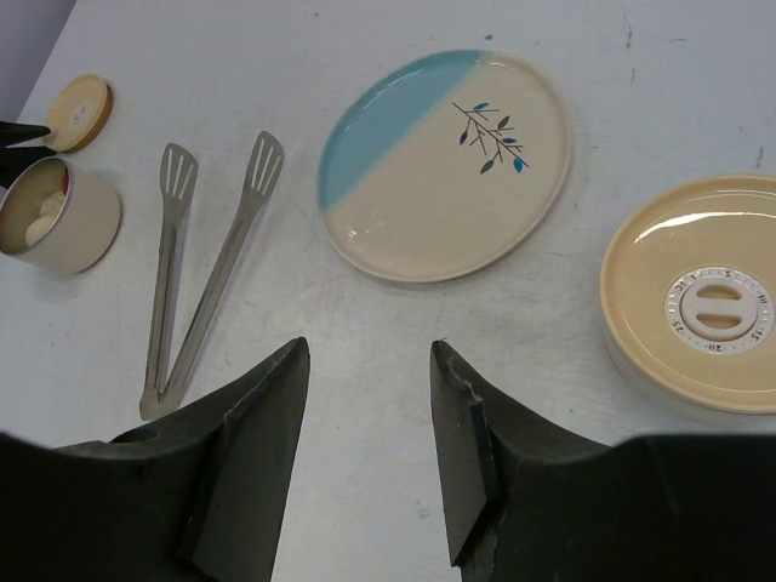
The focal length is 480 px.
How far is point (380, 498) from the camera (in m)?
0.321
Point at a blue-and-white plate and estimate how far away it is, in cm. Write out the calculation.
Location: (445, 164)
Edges: (332, 240), (555, 92)
Apparent span = √((555 − 332)² + (240 − 92)²) = 268 px
Real span ≈ 20.6 cm
Distance from the camera = focal length × real span / apparent span = 480 × 20.6 / 268 = 36.9 cm
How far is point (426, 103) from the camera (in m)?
0.401
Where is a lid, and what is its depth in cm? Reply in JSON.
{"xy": [688, 272], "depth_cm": 22.9}
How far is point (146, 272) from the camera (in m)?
0.486
